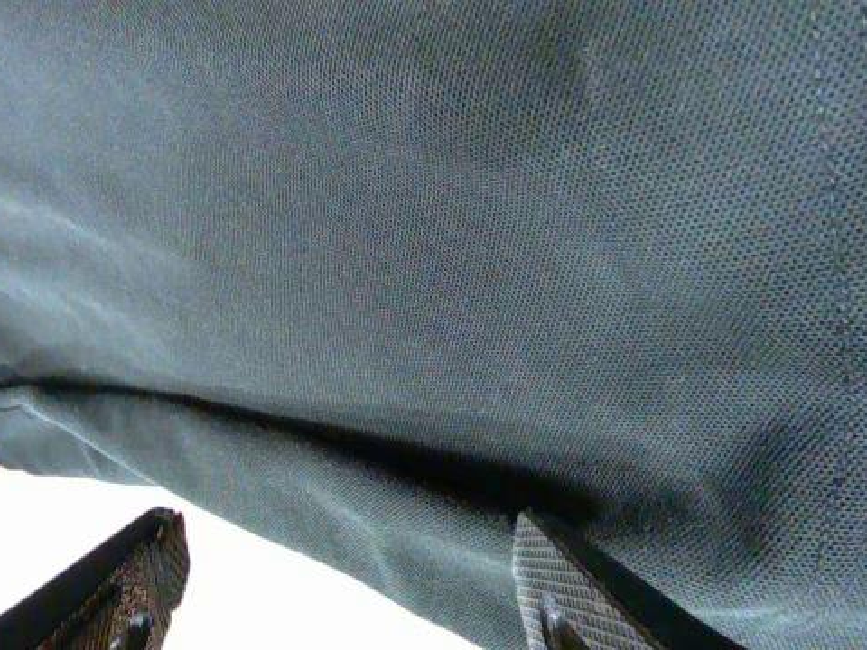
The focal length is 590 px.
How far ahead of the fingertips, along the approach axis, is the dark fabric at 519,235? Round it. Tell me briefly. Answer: 3 centimetres forward.
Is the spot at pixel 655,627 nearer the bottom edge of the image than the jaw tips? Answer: Yes.
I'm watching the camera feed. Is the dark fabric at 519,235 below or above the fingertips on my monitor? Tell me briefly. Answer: The dark fabric at 519,235 appears above the fingertips in the 2D image.
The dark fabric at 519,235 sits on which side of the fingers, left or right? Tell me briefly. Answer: Going by the photo, right.
